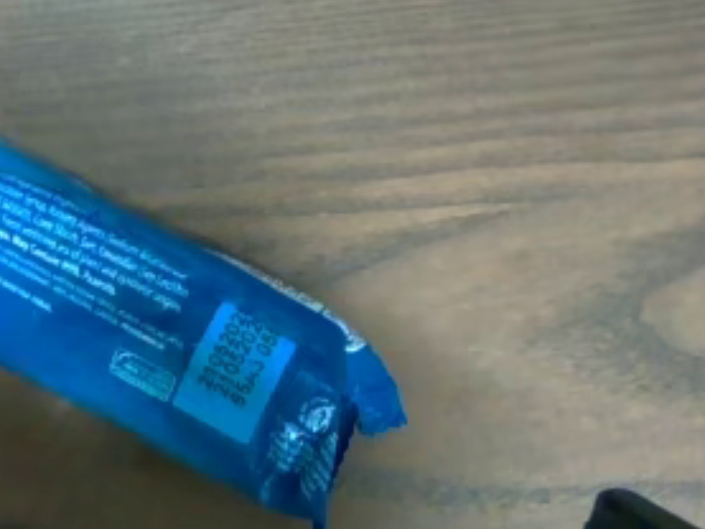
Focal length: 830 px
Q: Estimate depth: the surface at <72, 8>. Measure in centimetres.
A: approximately 23.4cm
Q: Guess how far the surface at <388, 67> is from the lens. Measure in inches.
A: approximately 9.7in
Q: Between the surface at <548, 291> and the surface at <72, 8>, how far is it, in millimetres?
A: approximately 156mm
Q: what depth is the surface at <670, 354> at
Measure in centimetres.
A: approximately 22.5cm
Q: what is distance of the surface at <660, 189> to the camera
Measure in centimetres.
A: approximately 24.4cm
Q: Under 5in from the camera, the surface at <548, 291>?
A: no
